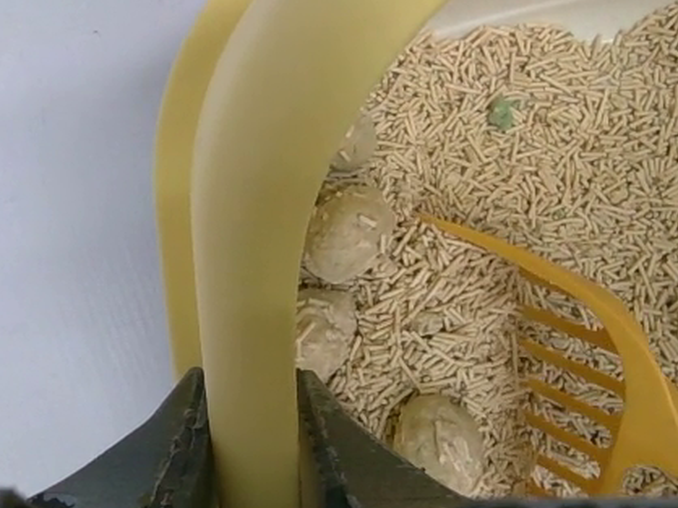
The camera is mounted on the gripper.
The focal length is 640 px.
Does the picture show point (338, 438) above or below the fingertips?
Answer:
Point (338, 438) appears below the fingertips in the picture.
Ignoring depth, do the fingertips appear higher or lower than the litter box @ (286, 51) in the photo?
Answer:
The fingertips are lower in the photo.
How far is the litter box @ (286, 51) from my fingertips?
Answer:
Measured at the fingertips, my distance to the litter box @ (286, 51) is 8.4 cm.
